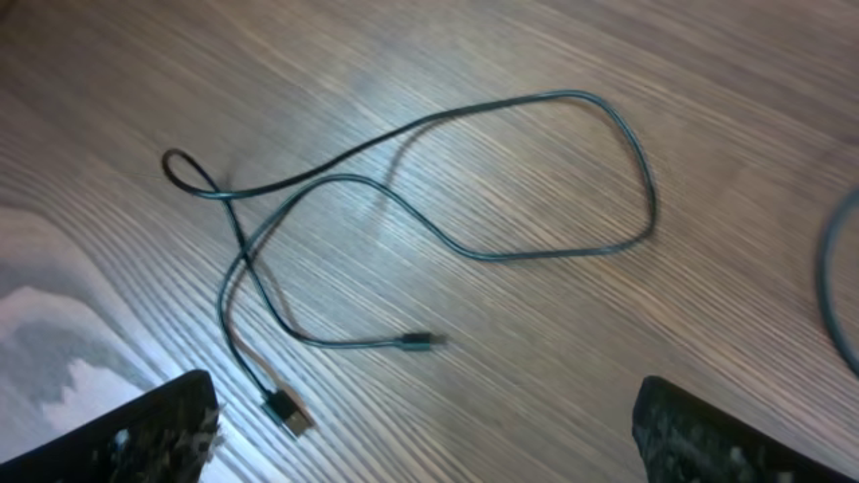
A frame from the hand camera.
How far must you still advance to be level with the small plug near (282, 408)?
(a) 11cm
(b) 4cm
(c) 7cm
(a)
Checking alignment with the small plug near (282, 408): does the arm go left or right?
(a) left
(b) right
(a)
how far up or down should you move the gripper, in its own frame, to line up on the small plug near (282, 408)?
(a) 13cm down
(b) 13cm up
(a)
